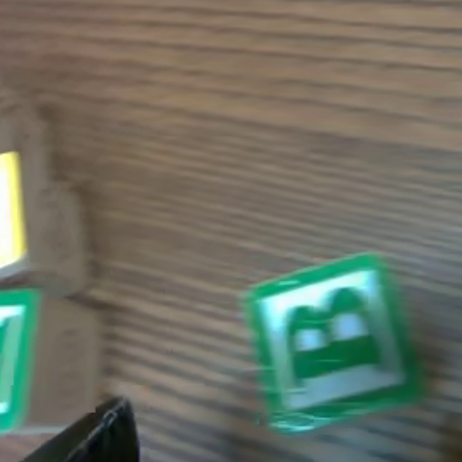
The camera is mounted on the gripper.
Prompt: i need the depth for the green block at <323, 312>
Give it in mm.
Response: 110mm

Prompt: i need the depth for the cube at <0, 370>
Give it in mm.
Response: 116mm

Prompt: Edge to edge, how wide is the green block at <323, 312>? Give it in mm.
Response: 29mm

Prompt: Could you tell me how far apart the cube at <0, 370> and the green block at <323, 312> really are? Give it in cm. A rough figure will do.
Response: 7cm

